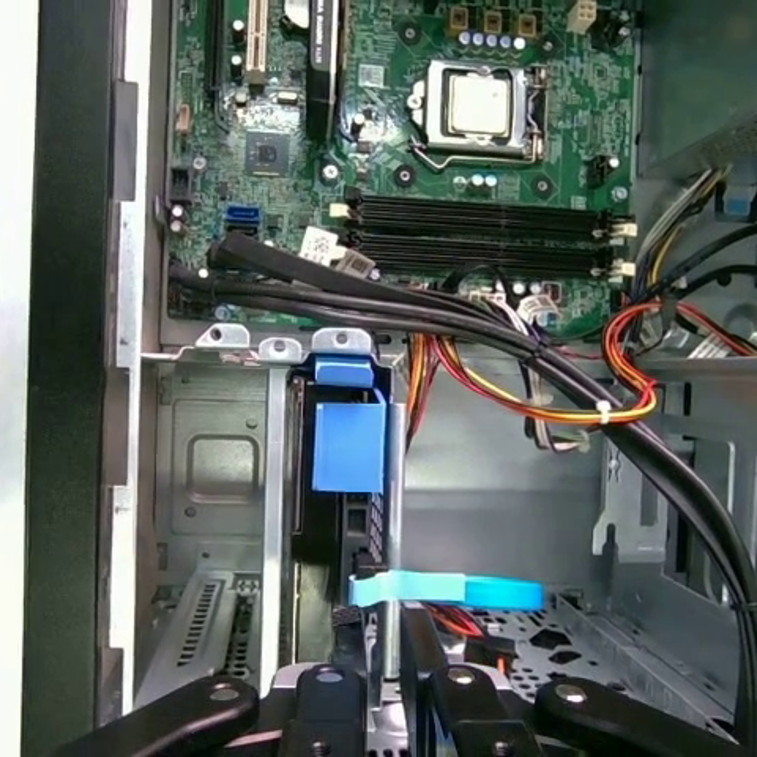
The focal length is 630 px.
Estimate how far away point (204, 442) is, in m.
0.330
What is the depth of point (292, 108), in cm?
31.7
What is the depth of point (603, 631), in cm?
30.4
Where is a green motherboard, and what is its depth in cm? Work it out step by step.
Position in the image: (248, 150)
Edges: (169, 133), (633, 133)
Size in the image = 633 - 169 = 464 px
True size ~ 24.7 cm
Depth = focal length * true size / size in the image = 630 * 24.7 / 464 = 33.5 cm
